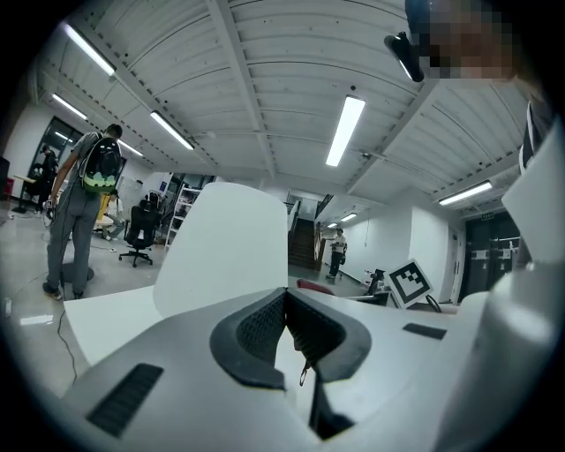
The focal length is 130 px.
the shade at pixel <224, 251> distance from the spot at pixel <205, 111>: 2.9 metres
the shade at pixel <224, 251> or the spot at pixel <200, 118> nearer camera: The shade at pixel <224, 251>
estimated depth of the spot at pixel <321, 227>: 5.4 metres
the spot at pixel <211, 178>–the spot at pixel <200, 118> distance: 3.9 metres
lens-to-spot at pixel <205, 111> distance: 1.8 metres
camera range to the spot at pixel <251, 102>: 1.4 metres
